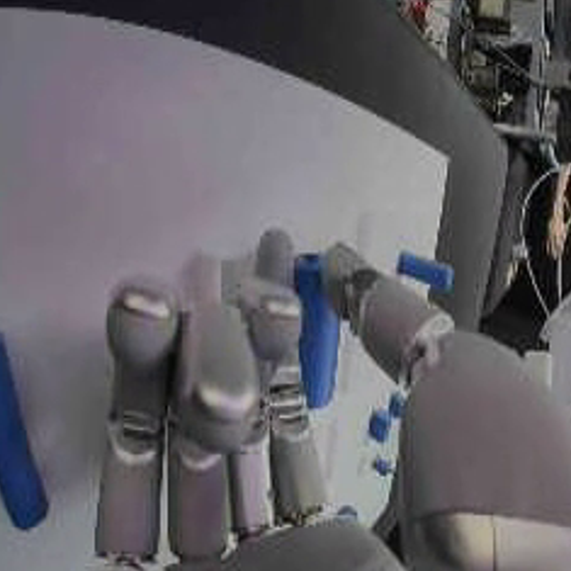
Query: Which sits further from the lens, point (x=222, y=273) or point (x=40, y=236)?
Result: point (x=222, y=273)
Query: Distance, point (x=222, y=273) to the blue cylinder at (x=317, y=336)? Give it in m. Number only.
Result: 0.048
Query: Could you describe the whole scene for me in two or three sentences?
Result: A grey robotic hand reaches over a pale, smooth surface, with its thumb and fingers around a blue piece. More blue pieces of different lengths lie nearby, including a long one at the left edge and several short ones to the right. Beyond the dark area around the surface, there is a clutter of equipment and cables at the upper right.
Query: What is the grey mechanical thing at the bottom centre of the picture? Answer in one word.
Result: Hand
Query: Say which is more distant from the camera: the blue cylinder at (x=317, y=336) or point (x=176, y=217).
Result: blue cylinder at (x=317, y=336)
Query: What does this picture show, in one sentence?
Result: A grey robotic hand is closing around a blue piece on a pale surface scattered with other blue pieces.
